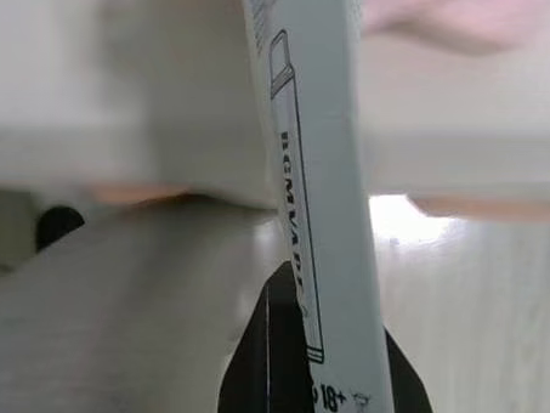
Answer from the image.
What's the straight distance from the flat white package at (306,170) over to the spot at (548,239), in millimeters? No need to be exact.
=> 626 mm
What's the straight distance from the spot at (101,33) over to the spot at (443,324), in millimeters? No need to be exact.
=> 553 mm
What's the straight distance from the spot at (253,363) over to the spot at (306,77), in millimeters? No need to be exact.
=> 41 mm
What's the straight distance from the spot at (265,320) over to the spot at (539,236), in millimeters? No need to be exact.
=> 611 mm
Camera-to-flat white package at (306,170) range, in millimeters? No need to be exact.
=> 63 mm
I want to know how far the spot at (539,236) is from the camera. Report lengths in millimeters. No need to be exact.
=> 596 mm
